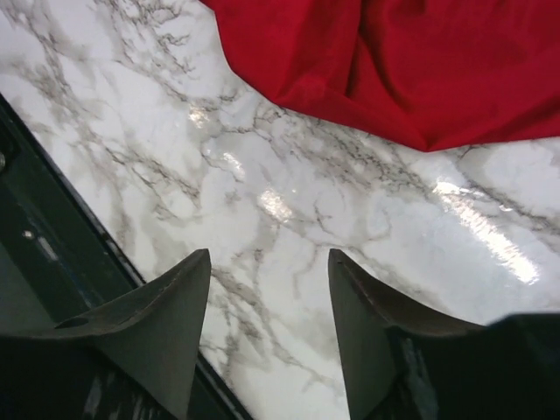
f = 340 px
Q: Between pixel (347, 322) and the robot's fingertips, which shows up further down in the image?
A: pixel (347, 322)
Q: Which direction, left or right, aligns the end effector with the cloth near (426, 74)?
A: right
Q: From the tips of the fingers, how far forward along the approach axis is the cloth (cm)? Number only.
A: 17.1
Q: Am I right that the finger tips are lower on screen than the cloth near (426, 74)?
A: yes
